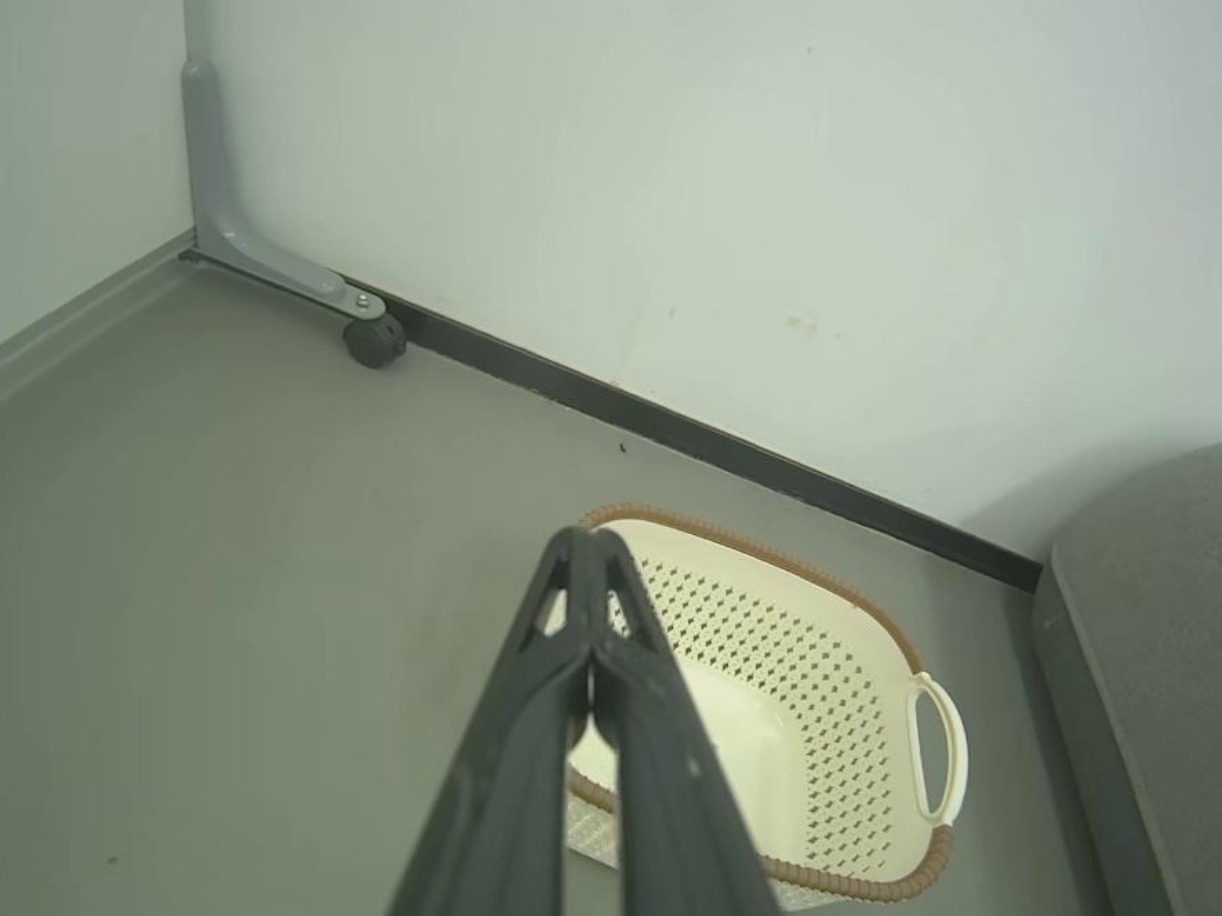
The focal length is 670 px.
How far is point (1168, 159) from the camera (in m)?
0.499
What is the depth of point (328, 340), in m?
0.732
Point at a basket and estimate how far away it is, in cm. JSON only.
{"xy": [808, 680], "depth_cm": 57.2}
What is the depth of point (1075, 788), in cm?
64.6
